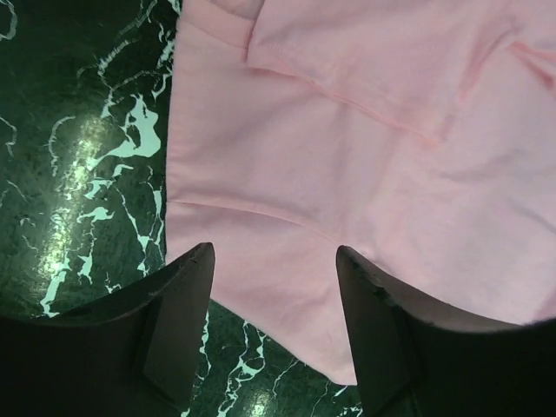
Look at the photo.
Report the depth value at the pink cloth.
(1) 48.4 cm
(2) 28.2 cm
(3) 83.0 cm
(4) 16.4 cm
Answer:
2
